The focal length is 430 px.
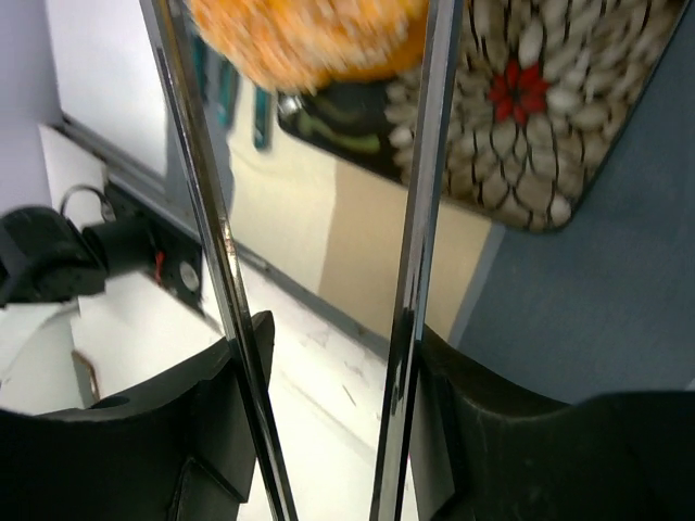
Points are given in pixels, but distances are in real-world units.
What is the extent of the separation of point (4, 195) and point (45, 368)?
1.099 ft

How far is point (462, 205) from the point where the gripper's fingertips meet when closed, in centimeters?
10.5

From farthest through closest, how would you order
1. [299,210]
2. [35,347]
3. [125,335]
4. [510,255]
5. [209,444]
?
[35,347], [125,335], [299,210], [510,255], [209,444]

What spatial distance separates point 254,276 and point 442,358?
30.6cm

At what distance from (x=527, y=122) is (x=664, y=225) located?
73mm

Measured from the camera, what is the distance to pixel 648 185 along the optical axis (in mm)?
178

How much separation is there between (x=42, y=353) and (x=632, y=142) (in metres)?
0.898

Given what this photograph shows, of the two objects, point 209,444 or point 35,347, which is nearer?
point 209,444

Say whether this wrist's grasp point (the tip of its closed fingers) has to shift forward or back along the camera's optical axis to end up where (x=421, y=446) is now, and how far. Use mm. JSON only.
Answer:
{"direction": "back", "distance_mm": 51}

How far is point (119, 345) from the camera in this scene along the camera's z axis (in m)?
0.651

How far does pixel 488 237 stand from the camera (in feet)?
0.753

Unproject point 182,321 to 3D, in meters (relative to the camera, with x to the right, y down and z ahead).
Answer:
(-0.197, 0.069, 0.505)

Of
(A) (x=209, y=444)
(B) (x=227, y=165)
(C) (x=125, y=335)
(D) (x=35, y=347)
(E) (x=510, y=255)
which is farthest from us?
(D) (x=35, y=347)

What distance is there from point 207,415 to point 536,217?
6.48 inches

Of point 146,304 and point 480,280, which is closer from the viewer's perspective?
point 480,280

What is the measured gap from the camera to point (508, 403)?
0.069 meters

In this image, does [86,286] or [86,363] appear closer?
[86,286]

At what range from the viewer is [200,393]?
80 millimetres

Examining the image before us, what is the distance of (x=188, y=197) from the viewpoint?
409 mm

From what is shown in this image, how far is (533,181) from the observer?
0.639 feet

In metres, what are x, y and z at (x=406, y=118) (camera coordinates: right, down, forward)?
(0.031, -0.079, 0.233)

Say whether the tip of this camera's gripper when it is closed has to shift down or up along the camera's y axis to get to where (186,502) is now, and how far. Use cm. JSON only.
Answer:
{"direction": "down", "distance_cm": 2.0}

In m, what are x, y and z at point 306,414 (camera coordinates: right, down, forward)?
(-0.040, 0.139, 0.396)

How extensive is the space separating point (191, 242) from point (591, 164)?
357mm

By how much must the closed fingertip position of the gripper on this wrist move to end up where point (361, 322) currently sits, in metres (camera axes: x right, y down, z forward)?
(0.013, 0.024, 0.164)

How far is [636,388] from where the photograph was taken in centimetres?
20.6

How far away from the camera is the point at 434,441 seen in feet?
0.274
